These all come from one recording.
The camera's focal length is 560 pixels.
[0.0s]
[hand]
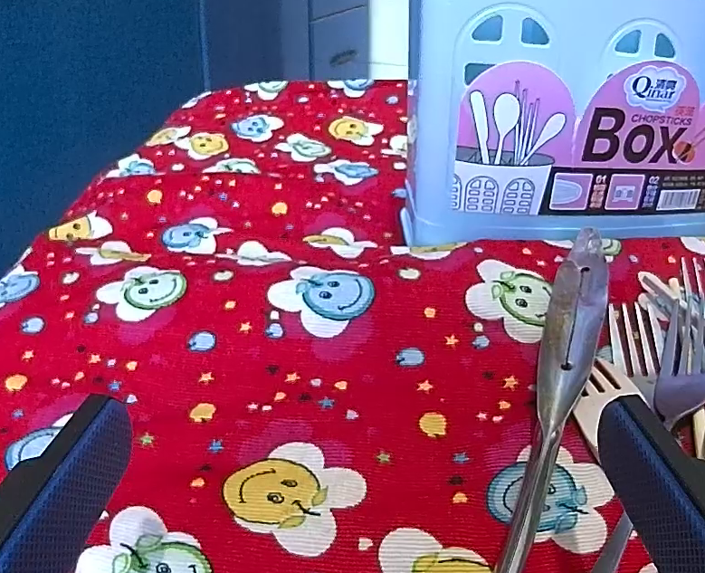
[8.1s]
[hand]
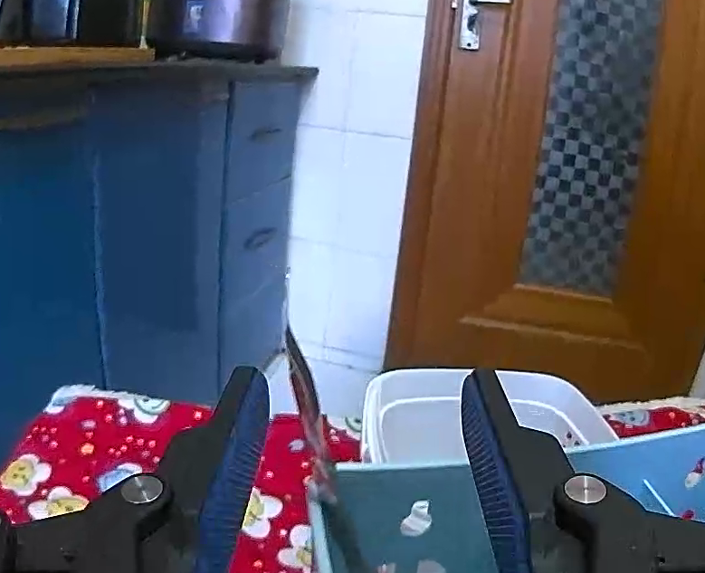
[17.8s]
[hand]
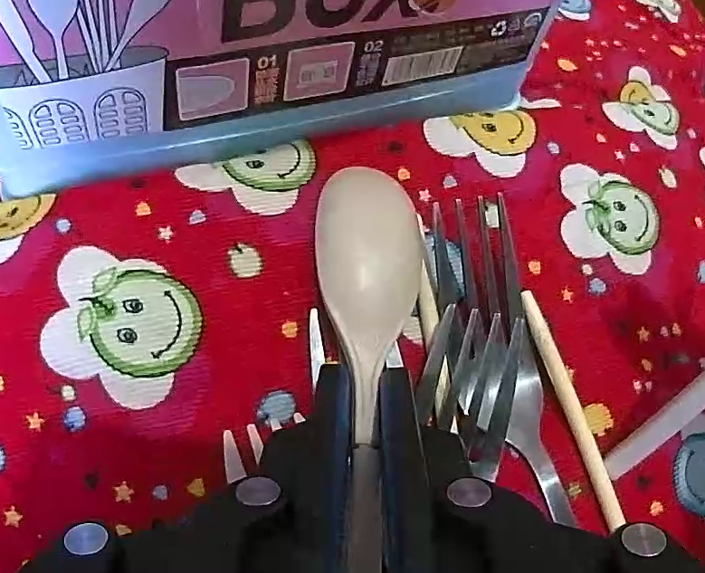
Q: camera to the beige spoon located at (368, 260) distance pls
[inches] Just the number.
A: 5
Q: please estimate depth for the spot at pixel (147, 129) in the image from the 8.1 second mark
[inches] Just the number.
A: 29
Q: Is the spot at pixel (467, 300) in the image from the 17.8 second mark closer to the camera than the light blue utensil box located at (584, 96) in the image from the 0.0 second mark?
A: yes
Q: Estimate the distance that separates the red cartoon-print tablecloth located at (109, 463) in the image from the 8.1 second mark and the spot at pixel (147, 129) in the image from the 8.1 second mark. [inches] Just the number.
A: 22
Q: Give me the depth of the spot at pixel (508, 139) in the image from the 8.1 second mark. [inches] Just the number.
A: 49
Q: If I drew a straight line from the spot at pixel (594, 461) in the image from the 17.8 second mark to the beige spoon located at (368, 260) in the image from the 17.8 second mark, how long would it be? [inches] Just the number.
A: 3
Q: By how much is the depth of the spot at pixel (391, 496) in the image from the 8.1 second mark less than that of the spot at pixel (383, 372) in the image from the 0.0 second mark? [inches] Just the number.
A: 1
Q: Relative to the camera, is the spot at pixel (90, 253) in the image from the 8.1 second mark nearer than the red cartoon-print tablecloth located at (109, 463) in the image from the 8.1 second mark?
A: no
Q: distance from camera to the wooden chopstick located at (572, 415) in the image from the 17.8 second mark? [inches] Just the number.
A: 5
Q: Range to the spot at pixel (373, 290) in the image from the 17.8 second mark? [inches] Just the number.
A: 5
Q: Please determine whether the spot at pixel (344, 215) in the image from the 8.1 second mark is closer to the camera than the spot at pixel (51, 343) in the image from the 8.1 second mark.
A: no
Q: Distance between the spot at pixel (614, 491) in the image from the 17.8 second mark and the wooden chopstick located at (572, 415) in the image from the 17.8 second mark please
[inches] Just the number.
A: 1
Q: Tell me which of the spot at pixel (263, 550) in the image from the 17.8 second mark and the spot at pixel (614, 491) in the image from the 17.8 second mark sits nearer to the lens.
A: spot at pixel (263, 550) in the image from the 17.8 second mark
